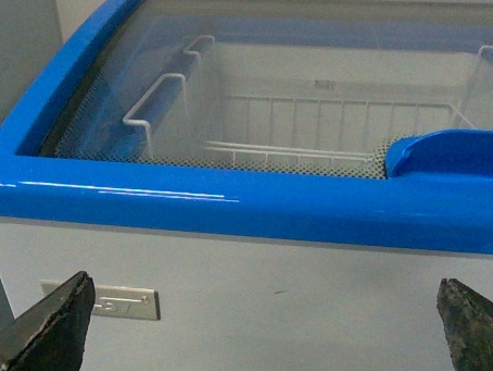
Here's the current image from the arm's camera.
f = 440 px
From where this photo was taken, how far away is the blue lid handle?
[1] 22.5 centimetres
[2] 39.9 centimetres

1

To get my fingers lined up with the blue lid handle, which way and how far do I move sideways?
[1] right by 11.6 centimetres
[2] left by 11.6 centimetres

1

